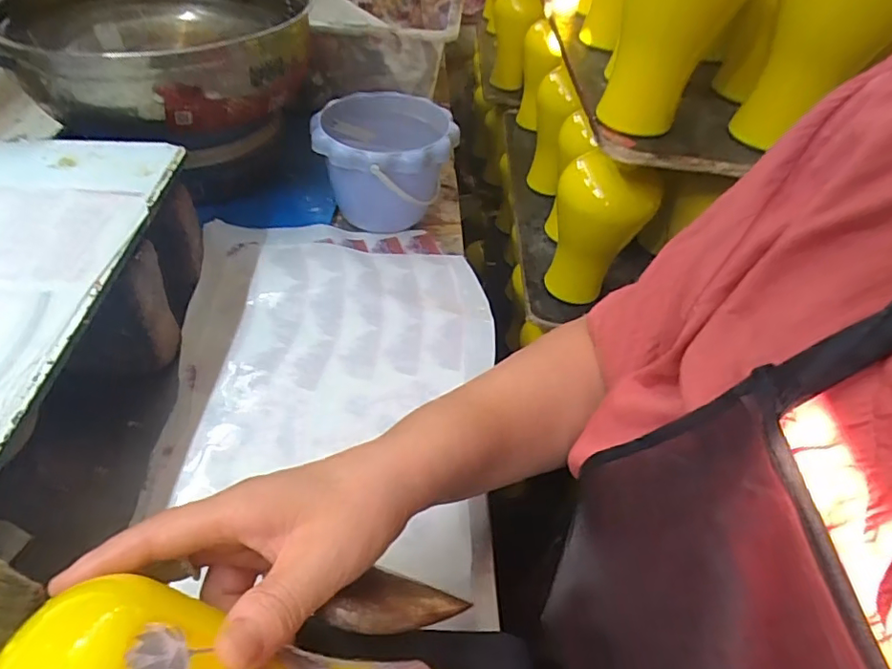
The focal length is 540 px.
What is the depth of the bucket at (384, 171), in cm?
63.5
